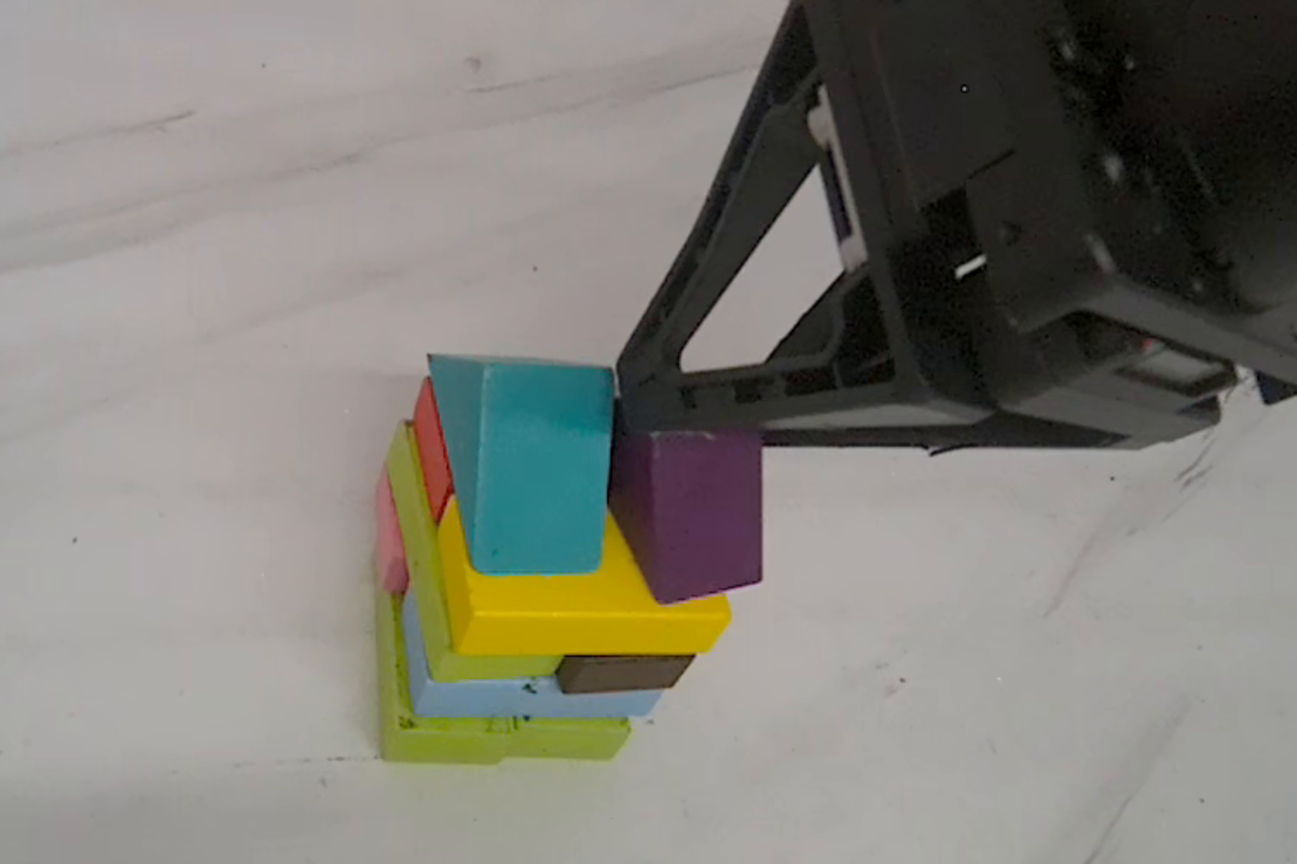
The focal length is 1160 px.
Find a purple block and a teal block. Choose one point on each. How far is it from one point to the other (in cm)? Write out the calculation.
Purple block: pixel (690, 480), depth ≈ 24.7 cm
Teal block: pixel (530, 414), depth ≈ 23.8 cm
Gap across the image ≈ 3.6 cm
Depth gap = 24.7 - 23.8 = 0.9 cm
Total distance = √(gap across the image² + depth gap²) = √(3.6² + 0.9²) = 3.7 cm
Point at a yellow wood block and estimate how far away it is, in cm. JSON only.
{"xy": [587, 616], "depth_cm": 24.6}
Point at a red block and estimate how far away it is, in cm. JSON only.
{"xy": [426, 423], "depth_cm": 26.6}
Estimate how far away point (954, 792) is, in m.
0.324
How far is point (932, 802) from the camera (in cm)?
32.0
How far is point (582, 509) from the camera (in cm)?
24.7
